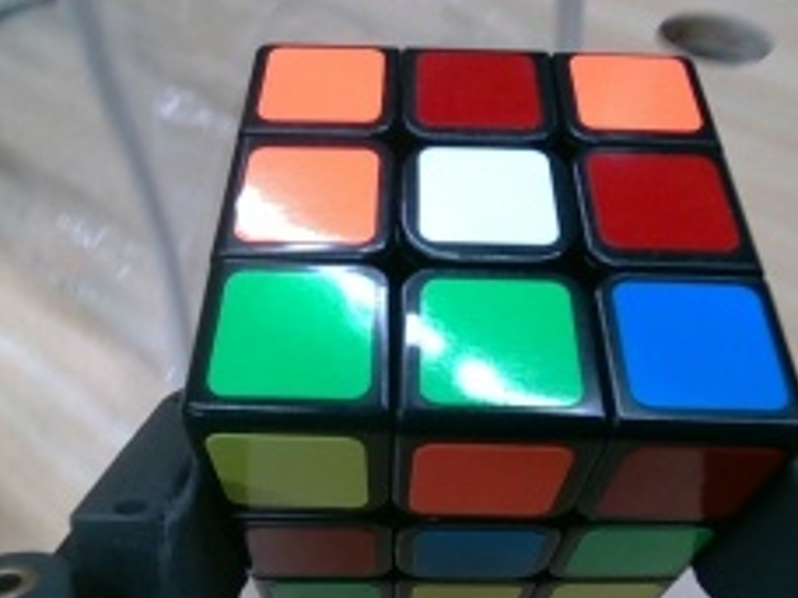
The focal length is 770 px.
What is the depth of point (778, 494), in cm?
7.3
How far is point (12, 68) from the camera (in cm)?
31.5
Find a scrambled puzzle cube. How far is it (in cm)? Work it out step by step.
Pixel: (498, 403)
Edge pixels: (201, 328), (782, 336)
Size in the image = sqrt((782 - 201)^2 + (336 - 328)^2) = 581 px
Physical size: about 5.4 cm
Distance = focal length * physical size / size in the image = 770 * 5.4 / 581 = 7.2 cm
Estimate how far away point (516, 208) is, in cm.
7.8
